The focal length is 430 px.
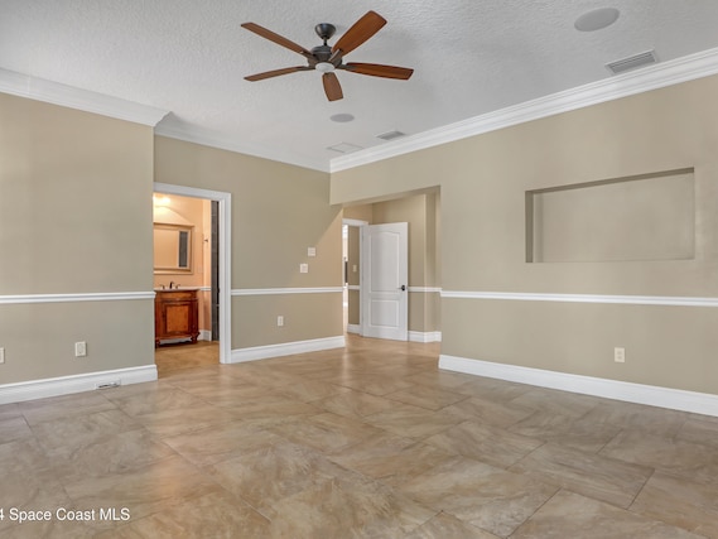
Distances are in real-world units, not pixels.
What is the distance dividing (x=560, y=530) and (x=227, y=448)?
197 cm

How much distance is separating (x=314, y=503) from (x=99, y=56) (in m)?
3.66

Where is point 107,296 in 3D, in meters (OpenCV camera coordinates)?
(-2.55, 0.27, 4.36)

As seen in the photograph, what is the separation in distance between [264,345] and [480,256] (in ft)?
10.1

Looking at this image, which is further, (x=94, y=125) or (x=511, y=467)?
(x=94, y=125)

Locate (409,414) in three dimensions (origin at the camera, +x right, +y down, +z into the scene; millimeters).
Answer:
(410, 1177, 3462)

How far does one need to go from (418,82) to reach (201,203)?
522 centimetres

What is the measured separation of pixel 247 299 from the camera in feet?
18.7

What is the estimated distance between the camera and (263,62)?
353 centimetres

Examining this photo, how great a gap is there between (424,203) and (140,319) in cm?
467

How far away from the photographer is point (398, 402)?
12.5ft

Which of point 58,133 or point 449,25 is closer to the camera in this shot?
point 449,25

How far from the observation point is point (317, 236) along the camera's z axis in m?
6.49

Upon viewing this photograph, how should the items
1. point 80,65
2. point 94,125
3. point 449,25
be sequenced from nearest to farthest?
1. point 449,25
2. point 80,65
3. point 94,125

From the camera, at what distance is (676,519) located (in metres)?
1.98

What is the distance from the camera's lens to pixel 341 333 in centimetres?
678

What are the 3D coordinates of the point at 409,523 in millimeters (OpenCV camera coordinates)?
(232, 1163, 1958)

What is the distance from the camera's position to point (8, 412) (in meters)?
3.54

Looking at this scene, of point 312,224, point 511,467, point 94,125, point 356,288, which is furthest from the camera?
point 356,288

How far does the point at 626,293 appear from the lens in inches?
150

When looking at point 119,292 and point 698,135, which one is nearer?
point 698,135

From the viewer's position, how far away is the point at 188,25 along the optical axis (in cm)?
301

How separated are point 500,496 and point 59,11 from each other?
403 centimetres
